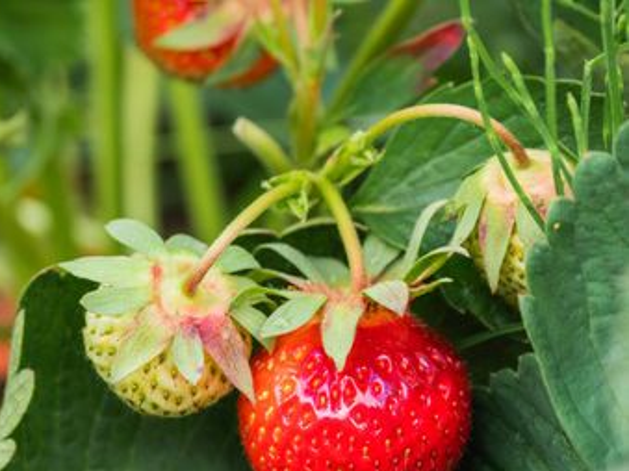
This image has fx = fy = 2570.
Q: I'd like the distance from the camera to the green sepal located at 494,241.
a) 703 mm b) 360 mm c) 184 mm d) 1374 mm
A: b
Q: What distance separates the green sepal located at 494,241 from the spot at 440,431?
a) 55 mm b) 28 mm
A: b
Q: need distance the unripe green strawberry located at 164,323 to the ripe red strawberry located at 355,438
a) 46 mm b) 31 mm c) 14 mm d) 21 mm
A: b
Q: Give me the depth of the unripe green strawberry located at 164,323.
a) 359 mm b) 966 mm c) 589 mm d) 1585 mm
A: a
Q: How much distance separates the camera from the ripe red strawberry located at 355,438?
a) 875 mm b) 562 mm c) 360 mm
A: c
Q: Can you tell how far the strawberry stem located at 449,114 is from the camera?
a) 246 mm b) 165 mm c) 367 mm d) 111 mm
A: c
